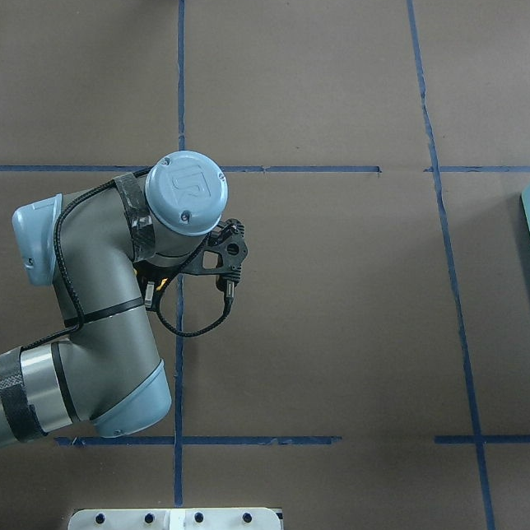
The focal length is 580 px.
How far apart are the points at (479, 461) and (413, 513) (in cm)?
11.4
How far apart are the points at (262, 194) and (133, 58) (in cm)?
32.5
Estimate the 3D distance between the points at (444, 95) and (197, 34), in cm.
42.5
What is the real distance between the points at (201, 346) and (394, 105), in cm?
50.7
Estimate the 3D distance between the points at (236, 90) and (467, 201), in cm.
40.3
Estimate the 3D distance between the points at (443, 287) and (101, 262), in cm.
55.2
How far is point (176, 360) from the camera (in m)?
0.79
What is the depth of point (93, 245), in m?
0.50
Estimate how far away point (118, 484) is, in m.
0.74
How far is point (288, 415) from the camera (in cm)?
76.8
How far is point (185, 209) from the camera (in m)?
0.51
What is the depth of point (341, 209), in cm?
87.9
